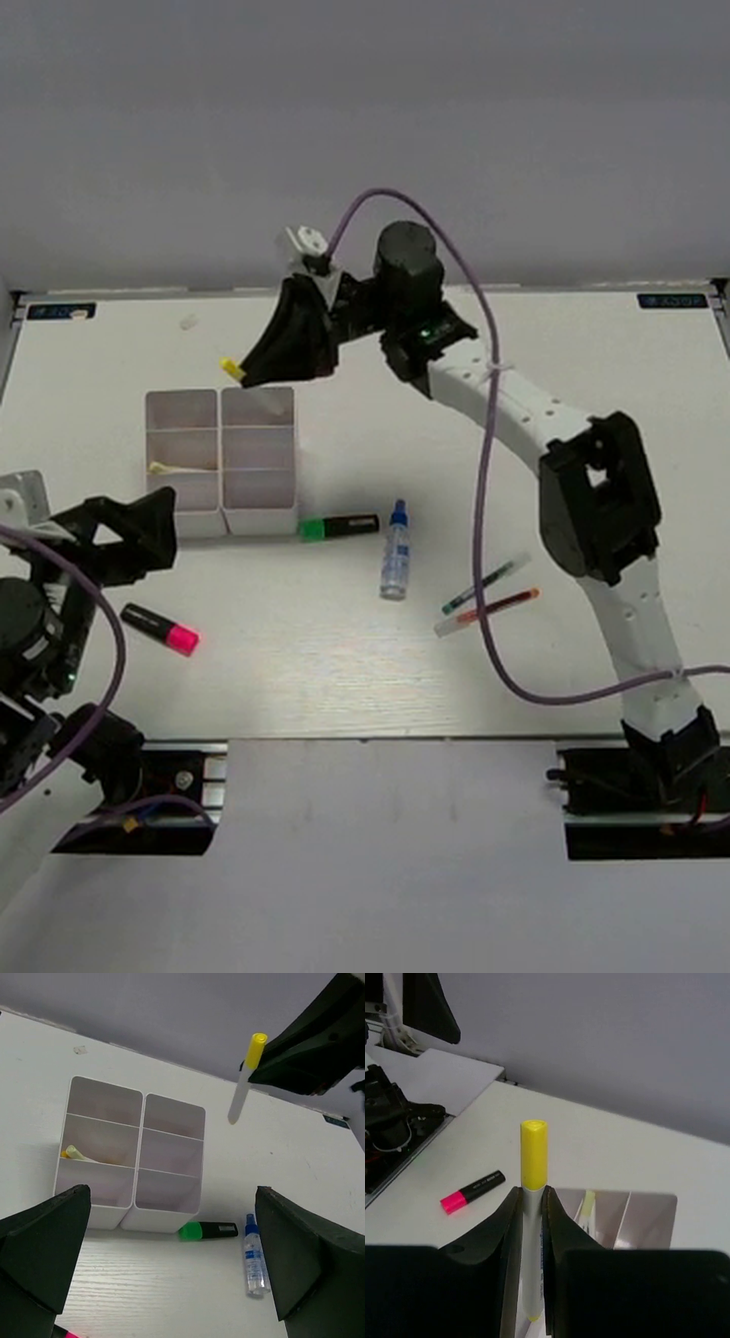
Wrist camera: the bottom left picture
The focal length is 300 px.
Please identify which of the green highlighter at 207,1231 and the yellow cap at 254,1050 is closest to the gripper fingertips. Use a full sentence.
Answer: Between the green highlighter at 207,1231 and the yellow cap at 254,1050, my fingertips are closest to the yellow cap.
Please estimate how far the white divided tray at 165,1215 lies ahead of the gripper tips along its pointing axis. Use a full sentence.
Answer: The axial distance from the jaws to the white divided tray at 165,1215 is 4.4 inches.
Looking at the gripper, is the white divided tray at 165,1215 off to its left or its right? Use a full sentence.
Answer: To center on the white divided tray at 165,1215, the arm must translate left.
